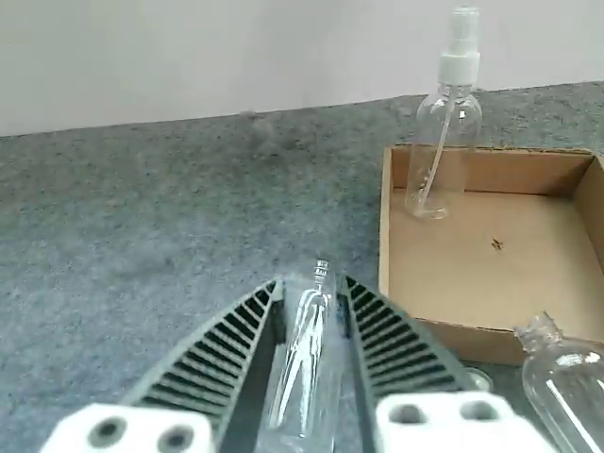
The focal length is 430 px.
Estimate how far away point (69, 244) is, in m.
0.330
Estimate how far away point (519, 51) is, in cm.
42.3
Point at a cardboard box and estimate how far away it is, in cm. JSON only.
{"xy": [516, 252], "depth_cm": 29.8}
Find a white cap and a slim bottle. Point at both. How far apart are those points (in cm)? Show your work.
White cap: at (460, 60), depth ≈ 24.5 cm
Slim bottle: at (449, 115), depth ≈ 26.8 cm
Difference in the image plane ≈ 2.5 cm
Depth difference = 26.8 − 24.5 = 2.3 cm
Straight-line distance = √(difference in the image plane² + depth difference²) = √(2.5² + 2.3²) = 3.4 cm
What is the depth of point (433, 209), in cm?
32.5
